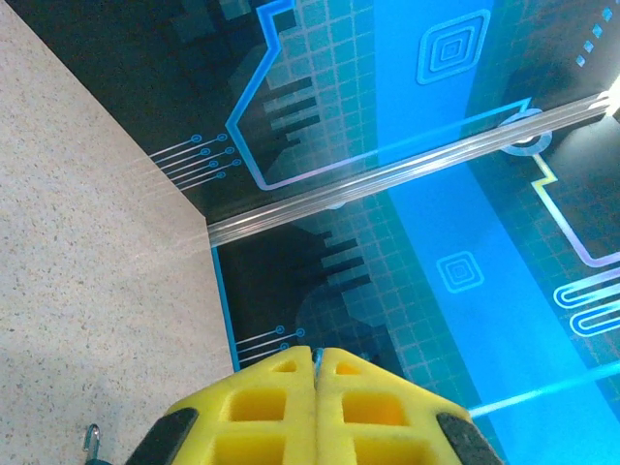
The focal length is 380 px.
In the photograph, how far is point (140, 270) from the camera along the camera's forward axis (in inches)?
18.79

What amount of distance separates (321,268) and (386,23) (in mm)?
476

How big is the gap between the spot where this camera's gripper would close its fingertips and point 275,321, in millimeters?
712

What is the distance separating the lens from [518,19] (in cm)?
60.6

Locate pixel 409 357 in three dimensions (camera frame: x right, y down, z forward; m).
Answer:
(0.188, 0.238, 0.710)

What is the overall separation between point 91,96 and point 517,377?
0.811 m

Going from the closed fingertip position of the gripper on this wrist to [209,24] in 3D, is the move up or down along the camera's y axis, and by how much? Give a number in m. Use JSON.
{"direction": "up", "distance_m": 0.296}

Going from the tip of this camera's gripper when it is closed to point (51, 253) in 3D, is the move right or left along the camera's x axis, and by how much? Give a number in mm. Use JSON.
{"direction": "left", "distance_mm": 229}

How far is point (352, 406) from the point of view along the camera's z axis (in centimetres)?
7.1

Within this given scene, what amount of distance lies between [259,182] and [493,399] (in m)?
0.598

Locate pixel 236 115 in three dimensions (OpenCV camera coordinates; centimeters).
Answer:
(-11.9, -18.9, 61.3)

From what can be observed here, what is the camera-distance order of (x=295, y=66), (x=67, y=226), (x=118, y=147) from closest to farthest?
(x=67, y=226) < (x=118, y=147) < (x=295, y=66)

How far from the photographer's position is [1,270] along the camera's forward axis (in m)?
0.274

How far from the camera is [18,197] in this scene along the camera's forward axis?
12.35 inches

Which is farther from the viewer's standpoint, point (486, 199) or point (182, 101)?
point (486, 199)

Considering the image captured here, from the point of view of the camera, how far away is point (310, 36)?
0.529 m

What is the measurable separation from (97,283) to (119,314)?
4.3cm

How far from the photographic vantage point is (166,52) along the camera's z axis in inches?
19.15

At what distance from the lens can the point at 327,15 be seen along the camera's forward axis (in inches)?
20.00

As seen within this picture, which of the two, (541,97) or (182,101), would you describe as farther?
(541,97)

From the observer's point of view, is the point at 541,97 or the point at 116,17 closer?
the point at 116,17

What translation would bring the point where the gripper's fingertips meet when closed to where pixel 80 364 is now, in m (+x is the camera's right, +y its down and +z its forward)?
(-0.198, 0.080, 0.228)

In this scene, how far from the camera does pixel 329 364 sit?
8.1cm

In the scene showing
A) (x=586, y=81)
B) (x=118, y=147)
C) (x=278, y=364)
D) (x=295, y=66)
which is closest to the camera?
(x=278, y=364)

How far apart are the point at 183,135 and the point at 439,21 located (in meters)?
0.437

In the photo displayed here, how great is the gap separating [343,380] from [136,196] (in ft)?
1.736

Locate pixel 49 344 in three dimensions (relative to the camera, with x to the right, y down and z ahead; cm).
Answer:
(-20.5, 8.9, 29.5)
